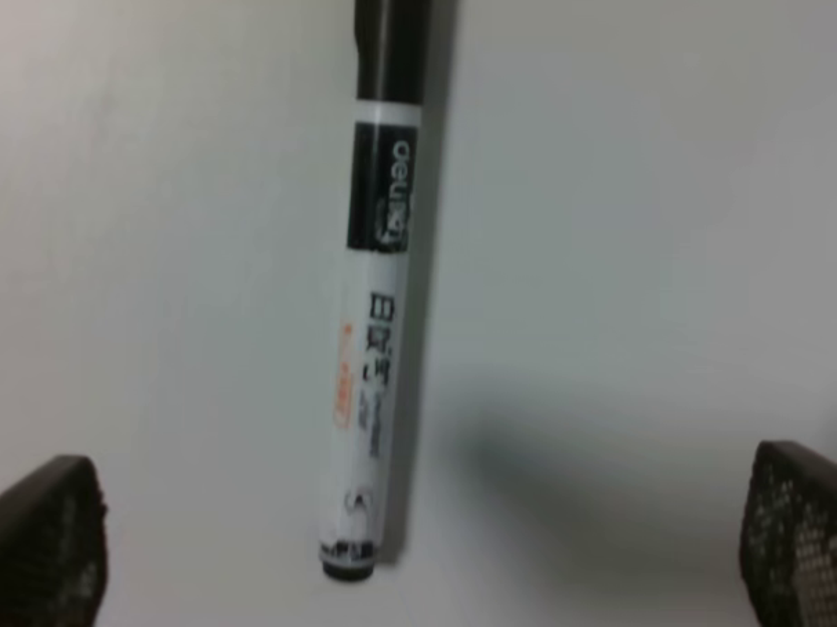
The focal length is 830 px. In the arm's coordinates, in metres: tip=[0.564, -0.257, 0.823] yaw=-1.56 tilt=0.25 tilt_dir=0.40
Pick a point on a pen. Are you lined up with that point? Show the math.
Pen: pixel (380, 282)
Spot straight below the gripper: (444, 370)
Offset right in the image ≈ -0.014 m
Offset up in the image ≈ 0.023 m
Image right, in the arm's axes = (cos(yaw), sin(yaw)) = (cos(-1.56), sin(-1.56)) = (0.011, -1.000)
Image up, in the arm's axes = (-sin(yaw), cos(yaw)) = (1.000, 0.011)
Move = offset right × image right + offset up × image up = -0.014 × (0.011, -1.000) + 0.023 × (1.000, 0.011) = (0.023, 0.014) m
Target = tip + move = (0.564, -0.257) + (0.023, 0.014) = (0.587, -0.243) m
Distance to move = √(0.023² + 0.014²) = 0.027 m
Lined up (within 0.02 m)? 0.027 ≥ 0.02, so no
